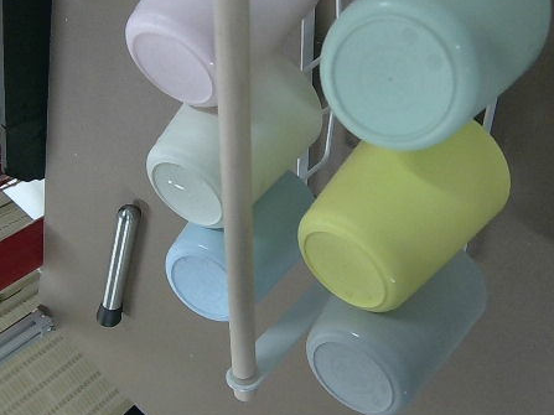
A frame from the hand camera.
The distance from the camera to the surface at (547, 254) comes out to 369 millimeters.
The distance from the camera to the surface at (264, 50) comes out to 268 millimeters.
The distance from the camera to the surface at (119, 219) comes out to 612 millimeters.
The distance from the camera to the surface at (372, 10) comes out to 189 millimeters.
